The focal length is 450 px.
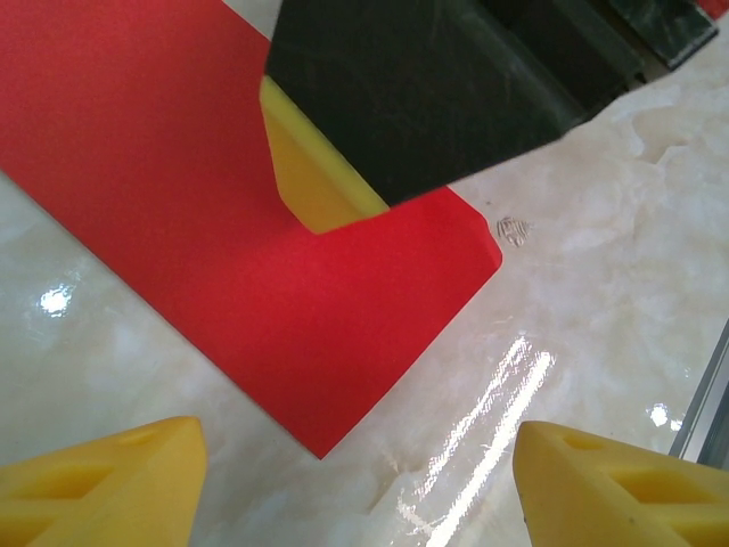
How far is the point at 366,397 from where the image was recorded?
159 millimetres

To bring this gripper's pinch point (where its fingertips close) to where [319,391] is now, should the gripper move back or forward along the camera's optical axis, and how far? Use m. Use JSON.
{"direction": "forward", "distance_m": 0.062}

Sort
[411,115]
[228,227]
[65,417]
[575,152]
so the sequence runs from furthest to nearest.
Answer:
1. [575,152]
2. [228,227]
3. [65,417]
4. [411,115]

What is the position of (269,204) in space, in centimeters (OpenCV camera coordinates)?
(-3.4, -2.8, 17.3)

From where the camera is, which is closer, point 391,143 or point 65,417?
point 391,143

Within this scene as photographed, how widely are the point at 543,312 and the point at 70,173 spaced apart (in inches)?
7.47

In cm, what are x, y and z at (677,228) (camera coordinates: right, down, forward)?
(15.4, -2.4, 21.3)

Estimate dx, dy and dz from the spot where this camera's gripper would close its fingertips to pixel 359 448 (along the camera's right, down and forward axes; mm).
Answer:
(0, 25, 60)

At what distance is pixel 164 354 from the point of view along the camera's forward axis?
150 millimetres

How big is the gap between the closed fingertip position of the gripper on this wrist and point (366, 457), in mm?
66

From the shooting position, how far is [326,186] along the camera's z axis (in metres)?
0.08

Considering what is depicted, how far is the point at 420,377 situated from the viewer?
166mm

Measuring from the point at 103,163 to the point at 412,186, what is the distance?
14.0cm

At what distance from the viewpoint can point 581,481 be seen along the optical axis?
68 mm

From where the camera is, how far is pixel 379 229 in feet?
0.59

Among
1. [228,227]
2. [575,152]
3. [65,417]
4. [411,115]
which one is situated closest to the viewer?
[411,115]

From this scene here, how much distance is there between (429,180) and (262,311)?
0.10 metres

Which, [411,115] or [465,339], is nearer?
[411,115]

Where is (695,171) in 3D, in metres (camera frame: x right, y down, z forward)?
(0.174, -0.054, 0.228)

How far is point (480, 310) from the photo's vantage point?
17.9cm

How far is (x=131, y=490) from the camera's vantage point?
0.07 metres

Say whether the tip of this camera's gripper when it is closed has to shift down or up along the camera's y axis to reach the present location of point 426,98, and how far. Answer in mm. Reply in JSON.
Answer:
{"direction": "up", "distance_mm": 62}

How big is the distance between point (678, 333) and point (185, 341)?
20.5 centimetres

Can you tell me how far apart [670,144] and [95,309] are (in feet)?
0.90

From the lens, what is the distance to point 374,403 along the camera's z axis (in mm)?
159

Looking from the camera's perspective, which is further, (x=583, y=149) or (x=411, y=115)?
(x=583, y=149)

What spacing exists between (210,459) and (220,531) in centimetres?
2.2
